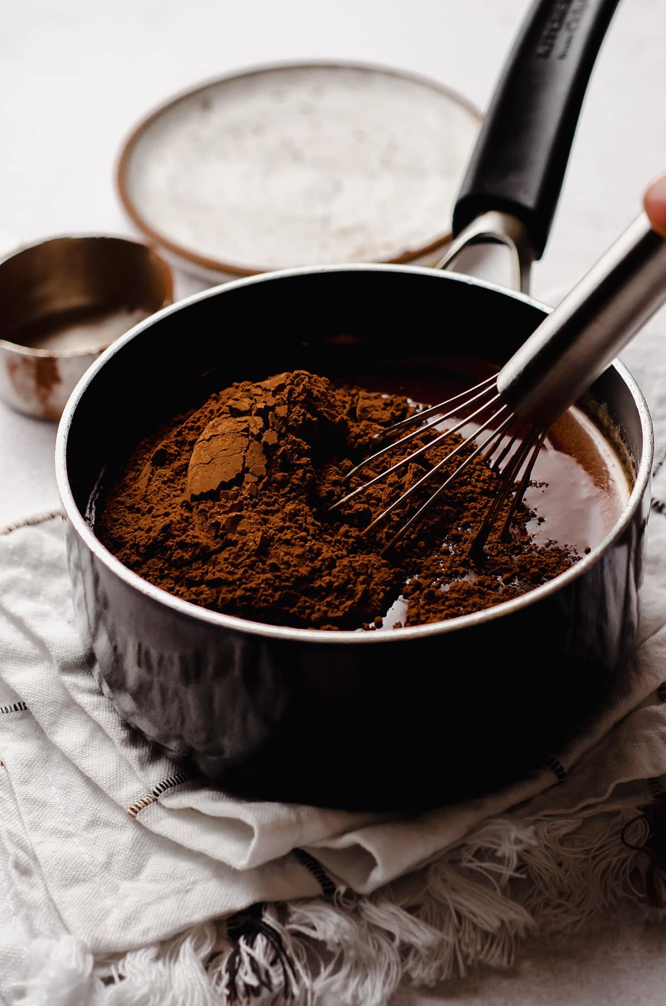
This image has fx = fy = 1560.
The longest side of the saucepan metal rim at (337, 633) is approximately 16.3 cm.
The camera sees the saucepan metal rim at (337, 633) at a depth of 42.0 cm.
